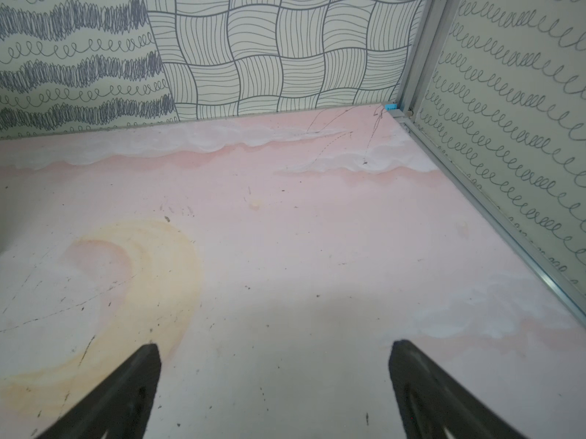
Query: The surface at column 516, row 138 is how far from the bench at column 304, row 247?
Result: ~27.4 cm
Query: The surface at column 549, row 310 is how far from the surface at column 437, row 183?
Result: ~13.6 cm
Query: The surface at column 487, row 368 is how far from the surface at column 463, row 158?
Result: ~28.9 cm
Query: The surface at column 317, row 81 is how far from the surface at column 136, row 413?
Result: ~43.5 cm
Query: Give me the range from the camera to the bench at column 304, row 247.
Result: ~22.5 cm
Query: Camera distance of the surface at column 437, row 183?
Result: ~28.6 cm
